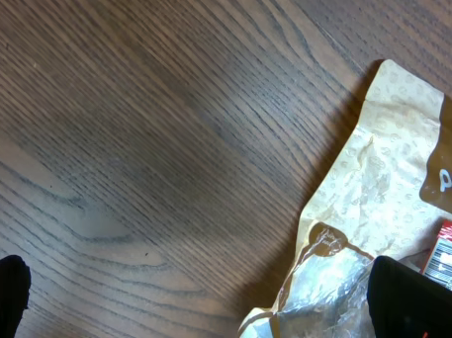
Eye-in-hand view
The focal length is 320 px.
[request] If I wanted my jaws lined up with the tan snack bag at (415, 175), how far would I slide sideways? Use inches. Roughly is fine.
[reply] 5in to the right
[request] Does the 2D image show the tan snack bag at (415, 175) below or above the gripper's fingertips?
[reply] above
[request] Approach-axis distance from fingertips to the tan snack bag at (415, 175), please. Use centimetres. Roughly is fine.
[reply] roughly 8cm
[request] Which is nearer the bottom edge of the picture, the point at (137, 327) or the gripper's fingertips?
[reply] the point at (137, 327)
